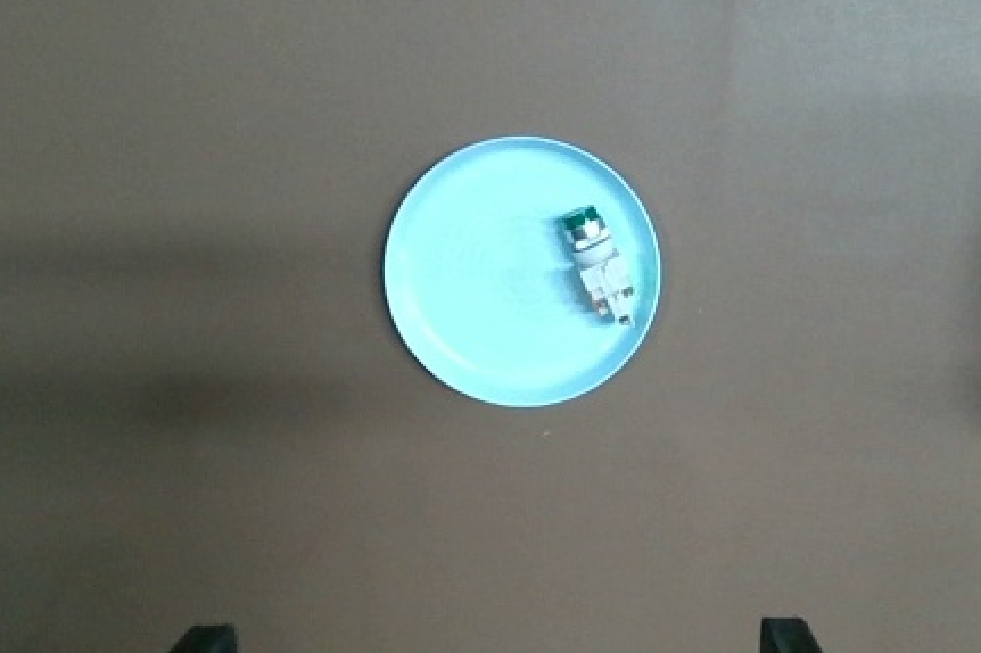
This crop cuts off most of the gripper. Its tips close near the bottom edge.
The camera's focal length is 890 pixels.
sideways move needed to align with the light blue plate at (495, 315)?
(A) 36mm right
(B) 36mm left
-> B
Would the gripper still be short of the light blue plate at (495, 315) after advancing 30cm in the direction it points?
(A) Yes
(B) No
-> A
